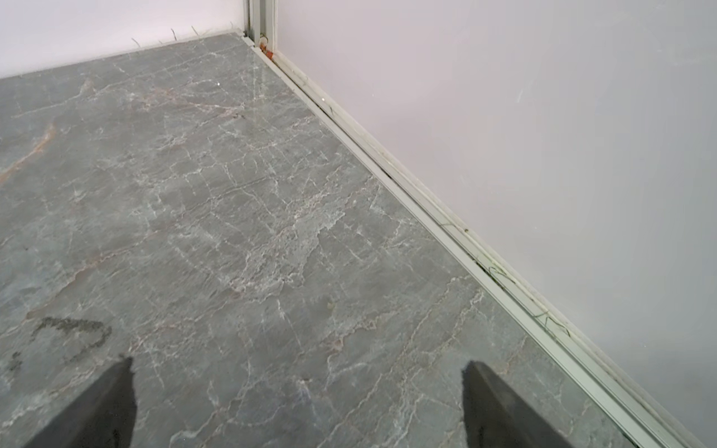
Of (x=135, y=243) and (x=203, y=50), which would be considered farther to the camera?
(x=203, y=50)

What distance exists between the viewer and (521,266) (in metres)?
0.305

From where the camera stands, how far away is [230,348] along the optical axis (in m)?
0.210

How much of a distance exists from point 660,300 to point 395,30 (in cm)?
24.3

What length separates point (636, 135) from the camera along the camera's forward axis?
0.222 metres

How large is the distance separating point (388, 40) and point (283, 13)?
0.178 metres

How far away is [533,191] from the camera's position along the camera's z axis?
0.280 meters

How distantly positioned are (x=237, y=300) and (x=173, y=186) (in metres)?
0.105

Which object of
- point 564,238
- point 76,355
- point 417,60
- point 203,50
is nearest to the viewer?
point 76,355

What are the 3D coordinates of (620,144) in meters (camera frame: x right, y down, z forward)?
(0.141, -0.043, 0.229)

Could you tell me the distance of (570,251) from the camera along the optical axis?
27.5cm

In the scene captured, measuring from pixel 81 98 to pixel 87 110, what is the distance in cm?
2.2

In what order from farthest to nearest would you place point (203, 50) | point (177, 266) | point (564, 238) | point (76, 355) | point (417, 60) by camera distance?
1. point (203, 50)
2. point (417, 60)
3. point (564, 238)
4. point (177, 266)
5. point (76, 355)

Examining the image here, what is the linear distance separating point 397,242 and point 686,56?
0.562 ft

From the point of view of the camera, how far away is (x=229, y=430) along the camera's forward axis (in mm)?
188

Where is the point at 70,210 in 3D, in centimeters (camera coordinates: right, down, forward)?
(-20.4, -0.8, 23.8)

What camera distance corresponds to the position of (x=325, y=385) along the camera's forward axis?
0.210m

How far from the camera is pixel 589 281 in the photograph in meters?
0.274

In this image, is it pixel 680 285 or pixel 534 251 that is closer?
pixel 680 285

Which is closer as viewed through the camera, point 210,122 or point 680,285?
point 680,285

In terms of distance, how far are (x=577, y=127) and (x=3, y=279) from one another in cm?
35.5

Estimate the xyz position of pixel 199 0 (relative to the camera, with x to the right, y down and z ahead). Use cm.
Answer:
(-19.8, -26.1, 41.5)

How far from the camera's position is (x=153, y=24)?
39.8 centimetres
